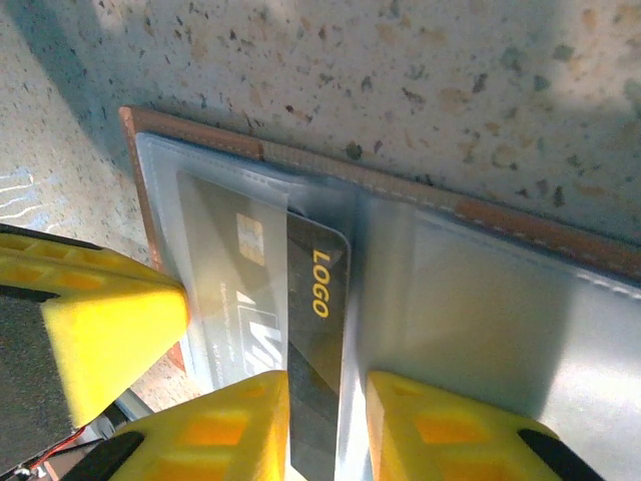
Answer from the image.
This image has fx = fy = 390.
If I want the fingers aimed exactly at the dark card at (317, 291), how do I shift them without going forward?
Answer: 2 mm to the left, then 26 mm up.
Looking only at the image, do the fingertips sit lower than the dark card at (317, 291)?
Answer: Yes.
